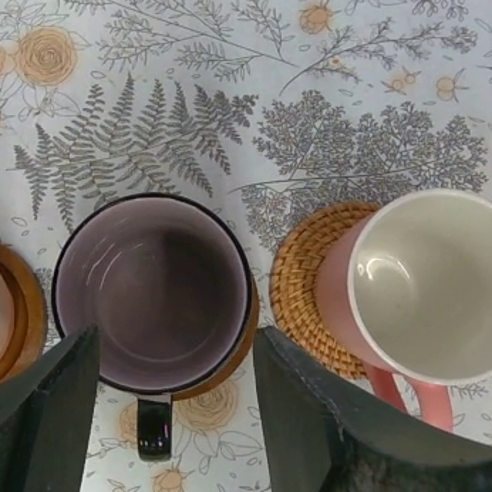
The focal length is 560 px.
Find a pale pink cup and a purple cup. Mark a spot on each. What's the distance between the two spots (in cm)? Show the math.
Pale pink cup: pixel (431, 289), depth ≈ 30.4 cm
Purple cup: pixel (152, 270), depth ≈ 33.0 cm
Gap in the image plane ≈ 15.4 cm
Depth gap = 33.0 - 30.4 = 2.6 cm
Total distance = sqrt(gap in the image plane^2 + depth gap^2) = sqrt(15.4^2 + 2.6^2) = 15.6 cm
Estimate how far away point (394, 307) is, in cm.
32.6
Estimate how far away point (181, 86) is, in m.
0.35
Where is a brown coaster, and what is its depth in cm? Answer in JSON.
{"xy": [302, 253], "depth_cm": 33.5}
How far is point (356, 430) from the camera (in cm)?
7.9
